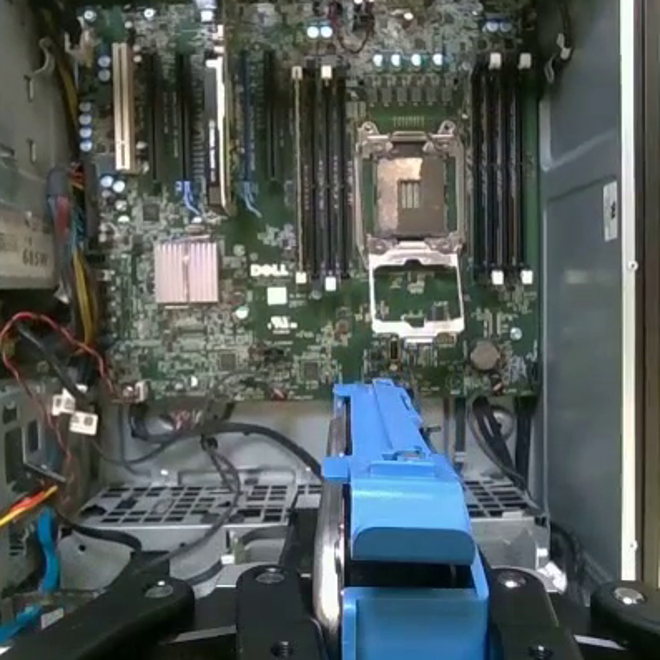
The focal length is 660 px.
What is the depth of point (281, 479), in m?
0.48
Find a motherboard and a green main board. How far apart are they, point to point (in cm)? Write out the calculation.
Motherboard: at (311, 157), depth ≈ 46.1 cm
Green main board: at (278, 336), depth ≈ 47.0 cm
Offset across the image ≈ 12.8 cm
Depth offset = 47.0 - 46.1 = 0.9 cm
Distance = sqrt(offset across the image^2 + depth offset^2) = sqrt(12.8^2 + 0.9^2) = 12.8 cm
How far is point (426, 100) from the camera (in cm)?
45.8
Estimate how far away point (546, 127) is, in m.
0.46
